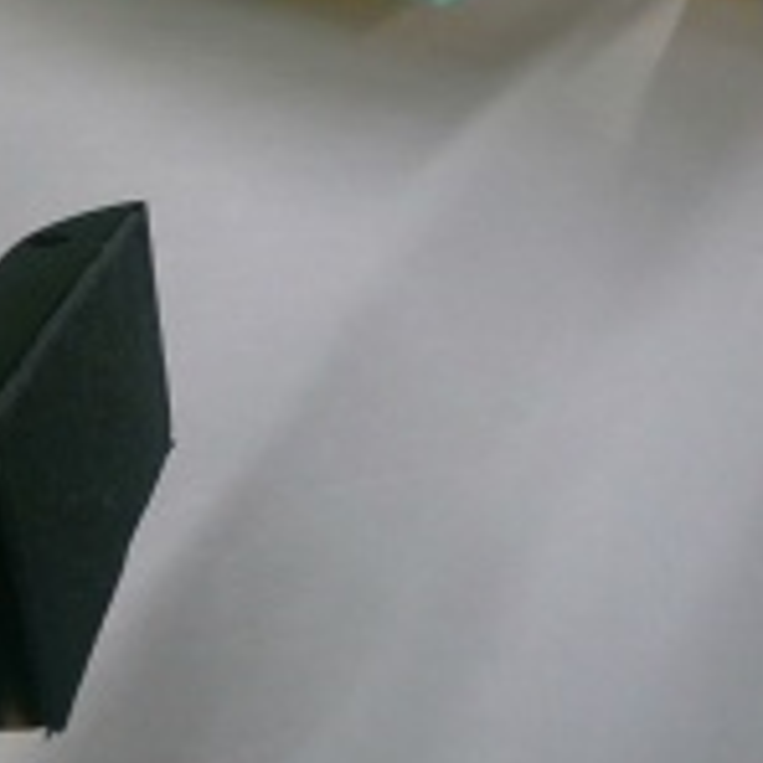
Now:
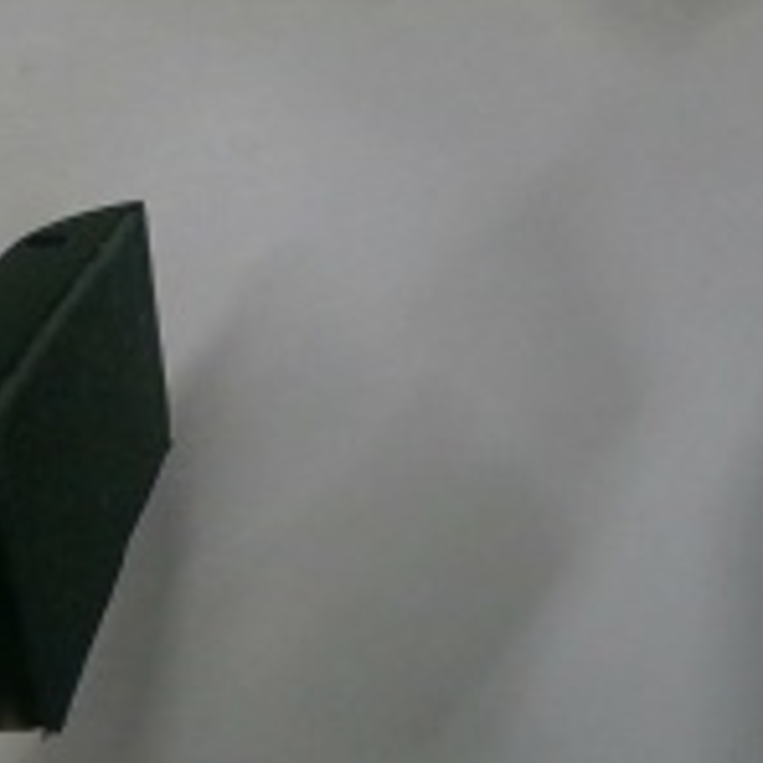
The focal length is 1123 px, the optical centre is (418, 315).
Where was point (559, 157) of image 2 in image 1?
[572, 293]
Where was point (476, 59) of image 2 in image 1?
[502, 207]
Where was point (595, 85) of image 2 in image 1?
[604, 231]
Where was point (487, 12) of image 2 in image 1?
[511, 166]
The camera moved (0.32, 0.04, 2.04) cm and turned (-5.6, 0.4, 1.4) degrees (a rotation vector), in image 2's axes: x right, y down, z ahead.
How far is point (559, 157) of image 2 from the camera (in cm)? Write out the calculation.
In image 1: (572, 293)
Lens distortion: small
With the camera's turn undone = (572, 293) rotated by (5.6, -0.4, -1.4) degrees = (563, 179)
Disparity in y = 179 - 157 = 22 px
Pixels from centre = 179 - 315 = -136 px
Depth = (focal length * move down - pixels from centre * move ahead) / disparity = (1123 * 0.04 - (-136) * 2.04) / 22 = (44.92 - (-277.44)) / 22 = 322.36 / 22 = 14.7 cm
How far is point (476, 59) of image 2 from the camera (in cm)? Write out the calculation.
In image 1: (502, 207)
Lens distortion: small
With the camera's turn undone = (502, 207) rotated by (5.6, -0.4, -1.4) degrees = (491, 93)
Disparity in y = 93 - 59 = 34 px
Pixels from centre = 93 - 315 = -222 px
Depth = (focal length * move down - pixels from centre * move ahead) / disparity = (1123 * 0.04 - (-222) * 2.04) / 34 = (44.92 - (-452.88)) / 34 = 497.8 / 34 = 14.6 cm
